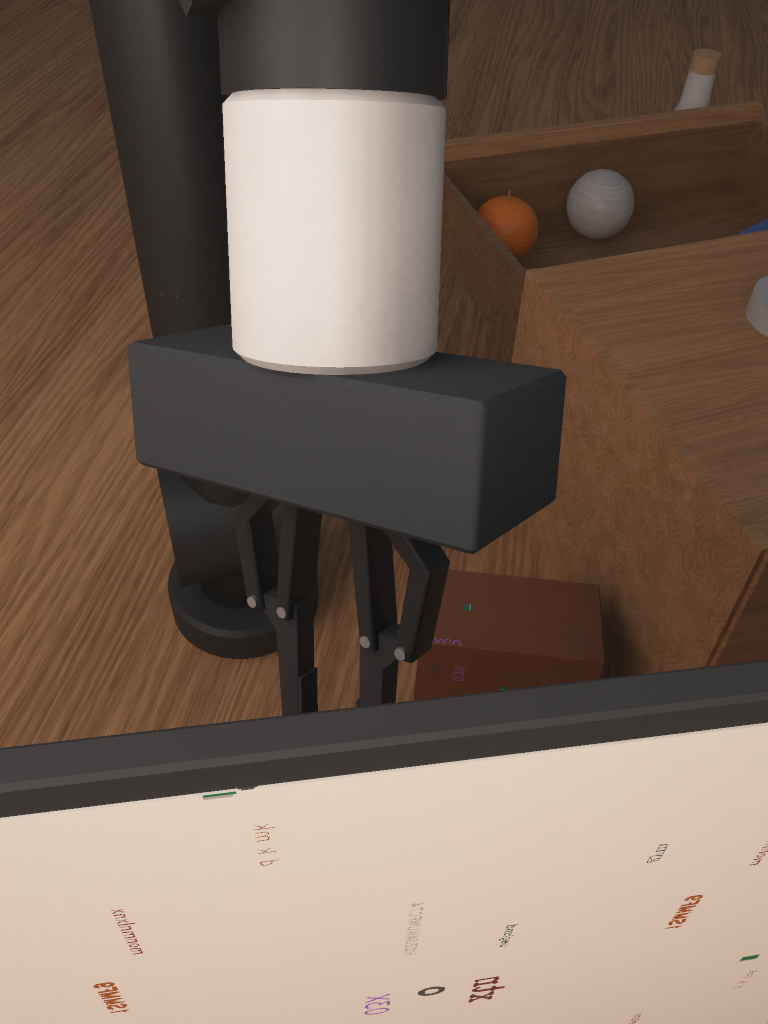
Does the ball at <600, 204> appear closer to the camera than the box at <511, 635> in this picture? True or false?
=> false
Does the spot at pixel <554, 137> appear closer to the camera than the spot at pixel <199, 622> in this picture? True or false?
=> false
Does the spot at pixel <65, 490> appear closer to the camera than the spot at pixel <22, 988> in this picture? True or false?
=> false
